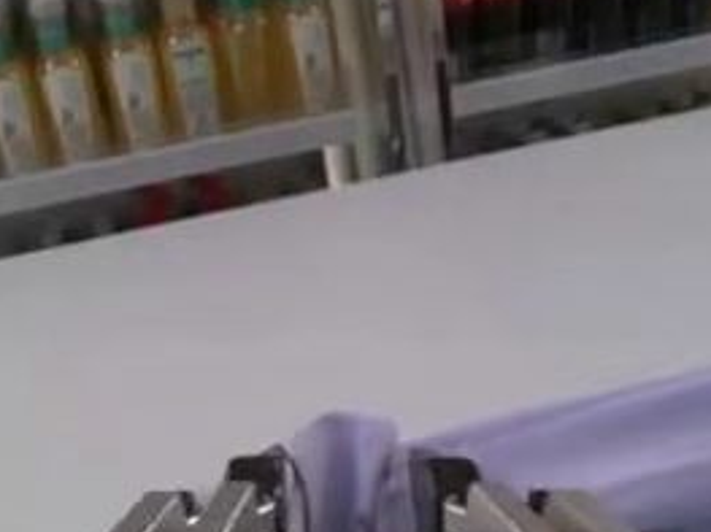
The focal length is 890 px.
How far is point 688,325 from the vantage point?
0.36 meters

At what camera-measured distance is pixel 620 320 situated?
14.55 inches

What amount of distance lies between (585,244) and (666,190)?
0.08 metres

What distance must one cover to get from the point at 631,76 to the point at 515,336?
35.94 inches

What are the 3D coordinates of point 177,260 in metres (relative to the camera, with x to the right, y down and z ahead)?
(-0.099, -0.003, 0.488)

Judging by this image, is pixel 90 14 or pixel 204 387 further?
pixel 90 14

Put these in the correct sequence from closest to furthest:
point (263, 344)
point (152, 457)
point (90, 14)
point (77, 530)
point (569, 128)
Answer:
point (77, 530) → point (152, 457) → point (263, 344) → point (90, 14) → point (569, 128)

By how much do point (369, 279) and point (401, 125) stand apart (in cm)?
61.1

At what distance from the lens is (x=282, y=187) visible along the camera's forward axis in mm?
1351

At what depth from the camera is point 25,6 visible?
40.88 inches

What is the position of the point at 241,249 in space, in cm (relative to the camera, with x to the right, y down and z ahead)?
(-6.4, -0.9, 49.4)

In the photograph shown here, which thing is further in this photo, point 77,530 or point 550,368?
point 550,368

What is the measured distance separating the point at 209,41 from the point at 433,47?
0.884ft

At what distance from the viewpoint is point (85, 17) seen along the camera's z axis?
103.5 centimetres

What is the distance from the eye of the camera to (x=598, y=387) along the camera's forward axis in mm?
327

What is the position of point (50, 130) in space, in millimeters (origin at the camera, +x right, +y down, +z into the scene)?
(-361, -159, 1028)

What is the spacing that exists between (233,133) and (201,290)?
64.0cm

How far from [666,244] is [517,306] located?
3.60 inches

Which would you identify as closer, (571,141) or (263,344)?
(263,344)

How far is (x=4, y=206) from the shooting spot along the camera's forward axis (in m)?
1.01

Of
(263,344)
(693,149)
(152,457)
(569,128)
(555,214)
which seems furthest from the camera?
(569,128)

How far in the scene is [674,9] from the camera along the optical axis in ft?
3.99

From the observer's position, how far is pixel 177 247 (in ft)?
1.67
